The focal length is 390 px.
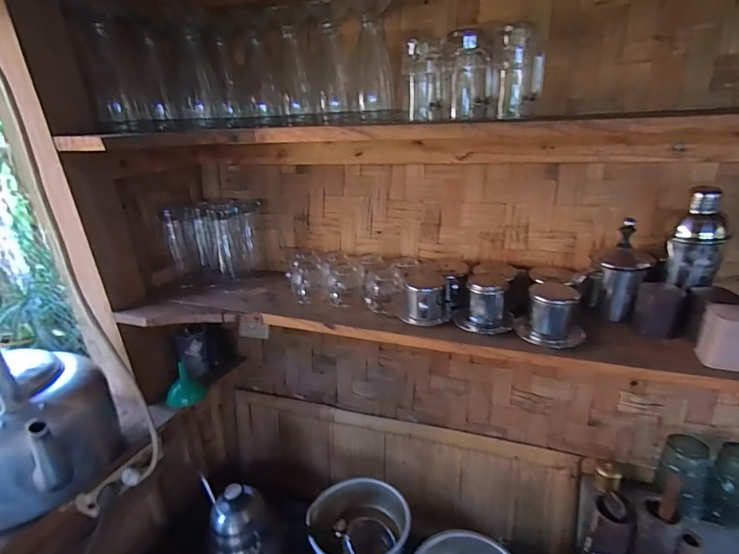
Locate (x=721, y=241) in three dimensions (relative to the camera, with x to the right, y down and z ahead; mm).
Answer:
(494, -48, 534)

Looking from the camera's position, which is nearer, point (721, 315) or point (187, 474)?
point (721, 315)

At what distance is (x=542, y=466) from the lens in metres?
0.763

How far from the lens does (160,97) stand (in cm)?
77.4

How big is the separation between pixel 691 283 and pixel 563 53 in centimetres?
42.5

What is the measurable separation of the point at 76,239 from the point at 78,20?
34.6 cm

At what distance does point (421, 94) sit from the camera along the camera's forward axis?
68.3cm

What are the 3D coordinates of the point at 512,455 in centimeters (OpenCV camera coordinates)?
(29.5, 36.9, 78.3)

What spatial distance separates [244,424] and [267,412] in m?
0.089

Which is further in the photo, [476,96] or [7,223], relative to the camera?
[7,223]

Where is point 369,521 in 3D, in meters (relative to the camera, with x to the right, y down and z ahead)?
(0.001, 0.506, 0.786)

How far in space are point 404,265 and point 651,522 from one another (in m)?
0.575

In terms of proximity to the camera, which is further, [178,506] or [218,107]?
[178,506]

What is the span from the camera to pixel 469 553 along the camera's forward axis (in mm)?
665

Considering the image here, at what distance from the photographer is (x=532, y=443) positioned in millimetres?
781

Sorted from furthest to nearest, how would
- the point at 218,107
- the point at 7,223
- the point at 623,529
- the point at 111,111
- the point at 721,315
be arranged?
1. the point at 7,223
2. the point at 218,107
3. the point at 111,111
4. the point at 623,529
5. the point at 721,315

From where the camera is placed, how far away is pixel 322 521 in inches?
30.00

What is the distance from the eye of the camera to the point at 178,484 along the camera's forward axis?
0.899m

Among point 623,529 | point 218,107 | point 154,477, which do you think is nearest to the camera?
point 623,529

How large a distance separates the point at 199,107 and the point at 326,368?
0.608m

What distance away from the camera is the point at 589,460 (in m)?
0.741

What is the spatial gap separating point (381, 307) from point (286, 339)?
0.343 m

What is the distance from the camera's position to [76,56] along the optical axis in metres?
0.643
